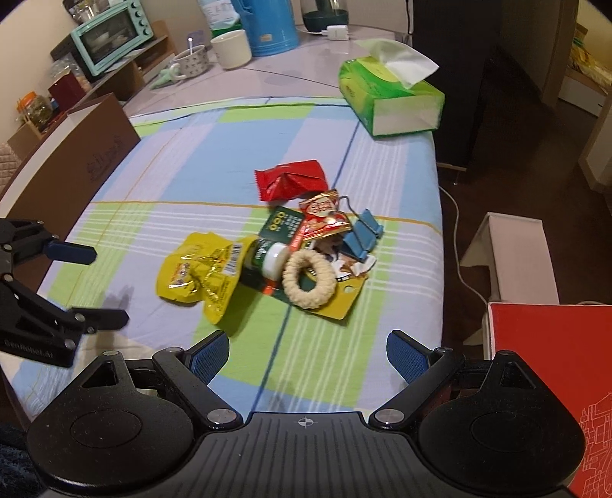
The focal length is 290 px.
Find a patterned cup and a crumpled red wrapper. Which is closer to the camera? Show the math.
Patterned cup: pixel (191, 61), depth ~ 52.9 cm
Crumpled red wrapper: pixel (290, 180), depth ~ 28.6 cm
Depths: 28.6 < 52.9
Closer to the camera: crumpled red wrapper
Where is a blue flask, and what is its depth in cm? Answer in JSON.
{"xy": [269, 27], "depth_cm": 49.2}
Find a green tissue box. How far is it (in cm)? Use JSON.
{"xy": [386, 99], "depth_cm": 27.6}
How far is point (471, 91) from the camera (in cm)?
75.9
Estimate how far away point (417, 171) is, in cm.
29.4
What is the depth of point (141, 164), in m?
0.399
